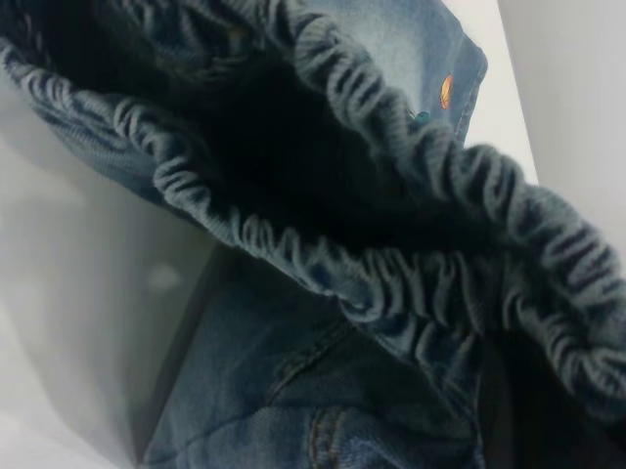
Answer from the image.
Q1. does point (604, 441) sit closer to the lens than point (601, 131) does
Reply YES or NO.
A1. YES.

Q2. What's the distance from my viewpoint to point (580, 144)? No need to be exact.
A2. 75 cm.

Q3. depth check: point (571, 182) beyond point (2, 102)? Reply YES or NO.
A3. YES.

Q4. In terms of distance to the camera, which is greater: point (564, 432) or point (578, 96)?
A4. Point (578, 96).

Q5. Estimate how far point (580, 144) lies from point (578, 96) in the physical scene. No need to be exact.
A5. 8 cm.

Q6. how far apart point (571, 182) and point (2, 102)
No need to be exact.
A6. 75 cm.

